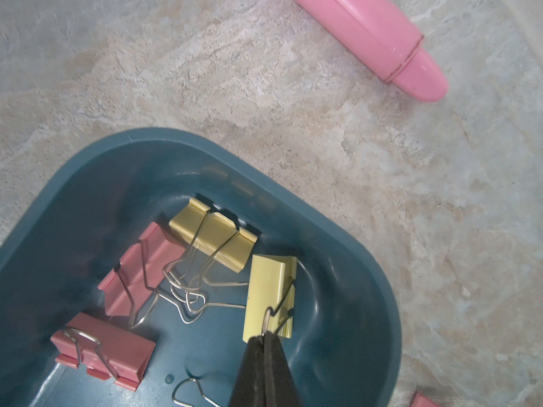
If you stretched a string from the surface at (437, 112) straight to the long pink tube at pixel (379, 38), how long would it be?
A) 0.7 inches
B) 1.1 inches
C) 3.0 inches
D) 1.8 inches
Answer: C
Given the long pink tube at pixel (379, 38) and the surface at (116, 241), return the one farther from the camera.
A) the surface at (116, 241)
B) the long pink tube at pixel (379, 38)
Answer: B
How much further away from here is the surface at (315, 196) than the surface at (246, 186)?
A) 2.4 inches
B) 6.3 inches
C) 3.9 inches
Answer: A
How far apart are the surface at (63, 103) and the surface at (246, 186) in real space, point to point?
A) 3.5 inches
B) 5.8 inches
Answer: B
